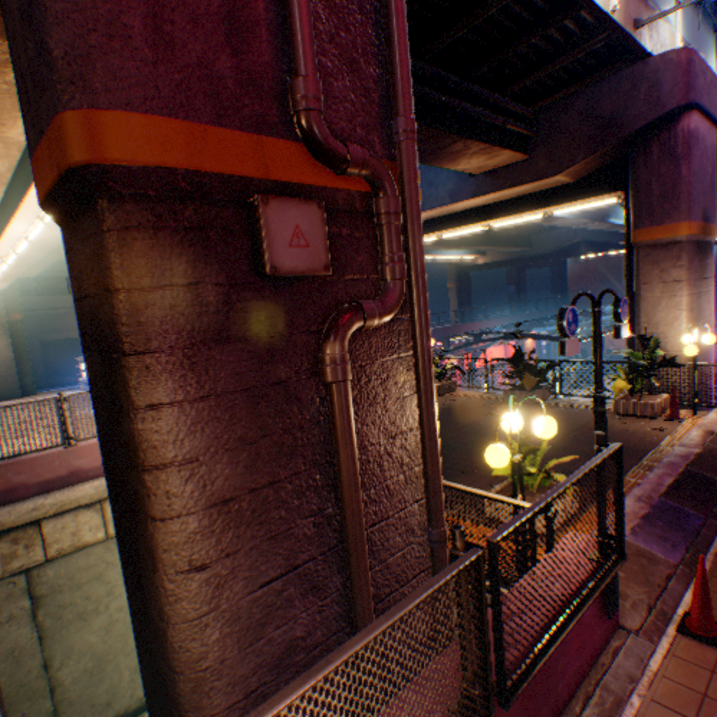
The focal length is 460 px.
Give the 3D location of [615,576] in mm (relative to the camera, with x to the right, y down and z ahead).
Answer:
(2613, 2220, 4550)

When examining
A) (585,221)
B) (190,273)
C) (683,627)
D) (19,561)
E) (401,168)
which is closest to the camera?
(190,273)

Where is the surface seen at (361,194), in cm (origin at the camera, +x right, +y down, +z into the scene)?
(3, -149, 422)

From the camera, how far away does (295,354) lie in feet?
12.6

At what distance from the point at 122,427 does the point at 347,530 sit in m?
1.95

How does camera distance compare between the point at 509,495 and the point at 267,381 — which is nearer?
the point at 267,381

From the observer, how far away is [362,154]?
12.6 feet

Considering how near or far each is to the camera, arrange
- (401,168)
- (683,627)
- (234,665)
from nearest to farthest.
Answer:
(234,665) → (401,168) → (683,627)

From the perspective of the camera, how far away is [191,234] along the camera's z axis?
3253mm

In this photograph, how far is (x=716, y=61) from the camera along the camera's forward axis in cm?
1619

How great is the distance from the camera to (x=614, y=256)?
168 feet

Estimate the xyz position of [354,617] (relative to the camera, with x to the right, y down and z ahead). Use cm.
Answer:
(-3, 229, 403)

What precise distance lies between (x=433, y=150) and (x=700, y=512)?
10.7 metres

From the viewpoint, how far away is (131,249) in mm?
3060

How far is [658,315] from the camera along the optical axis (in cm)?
1280

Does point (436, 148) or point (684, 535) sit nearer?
point (684, 535)

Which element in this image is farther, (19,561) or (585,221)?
(585,221)

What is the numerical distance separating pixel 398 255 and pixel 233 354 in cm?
172

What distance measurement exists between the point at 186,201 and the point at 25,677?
12259 millimetres

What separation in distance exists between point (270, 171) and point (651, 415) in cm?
1160

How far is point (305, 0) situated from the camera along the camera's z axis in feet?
11.3

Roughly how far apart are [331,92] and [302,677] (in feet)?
13.6

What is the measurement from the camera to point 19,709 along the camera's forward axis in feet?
33.2
